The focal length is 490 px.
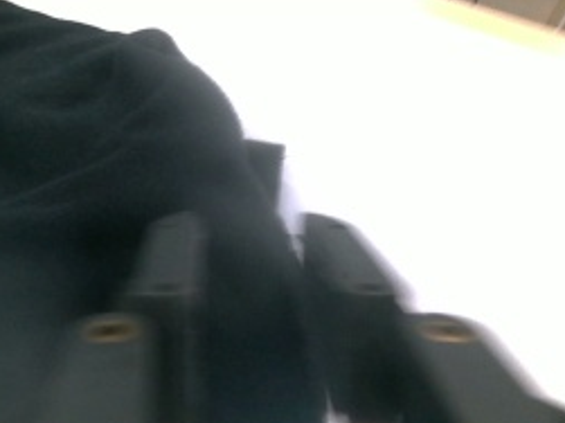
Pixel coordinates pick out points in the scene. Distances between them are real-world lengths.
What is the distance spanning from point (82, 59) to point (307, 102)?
13.3cm

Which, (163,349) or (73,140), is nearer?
(163,349)

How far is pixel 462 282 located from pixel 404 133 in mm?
95

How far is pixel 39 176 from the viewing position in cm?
15.6

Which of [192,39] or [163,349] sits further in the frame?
[192,39]

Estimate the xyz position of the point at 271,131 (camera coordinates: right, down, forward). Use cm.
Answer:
(-0.7, -4.1, 25.7)

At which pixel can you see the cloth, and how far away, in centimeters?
(10, 145), 16.0 centimeters

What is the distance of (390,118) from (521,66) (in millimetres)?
116

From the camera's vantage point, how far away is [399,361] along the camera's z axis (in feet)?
0.239

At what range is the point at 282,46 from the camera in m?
0.322

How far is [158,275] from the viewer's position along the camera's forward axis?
78 mm

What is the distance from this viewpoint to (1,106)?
166 millimetres

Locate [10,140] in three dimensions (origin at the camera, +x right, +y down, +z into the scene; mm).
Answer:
(-96, -25, 161)

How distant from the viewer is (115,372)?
0.059 meters

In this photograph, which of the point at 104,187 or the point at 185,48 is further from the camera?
the point at 185,48

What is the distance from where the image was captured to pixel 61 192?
0.473 ft

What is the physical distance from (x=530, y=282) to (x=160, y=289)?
17.9 cm

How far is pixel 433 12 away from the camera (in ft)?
1.412
